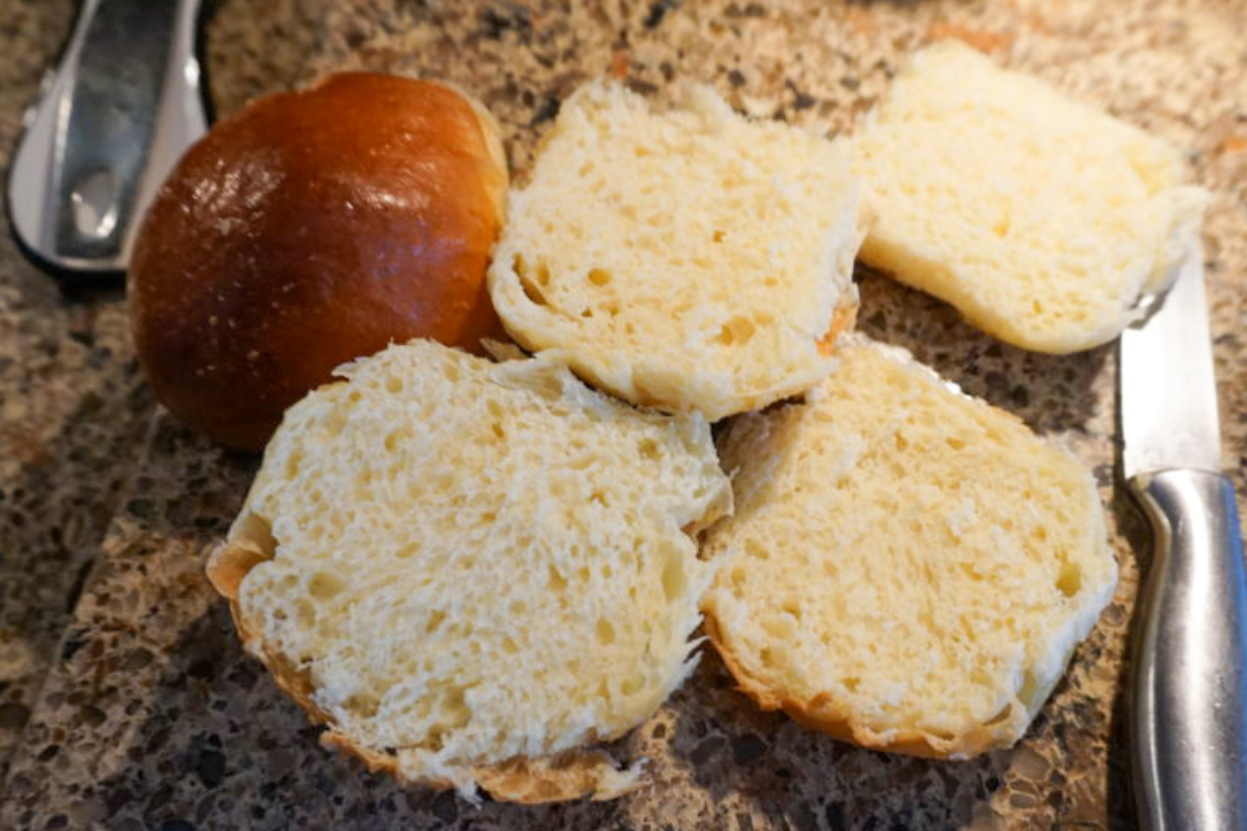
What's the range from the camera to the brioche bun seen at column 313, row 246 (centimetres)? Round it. around 22 centimetres
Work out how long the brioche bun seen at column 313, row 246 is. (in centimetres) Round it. around 8 centimetres
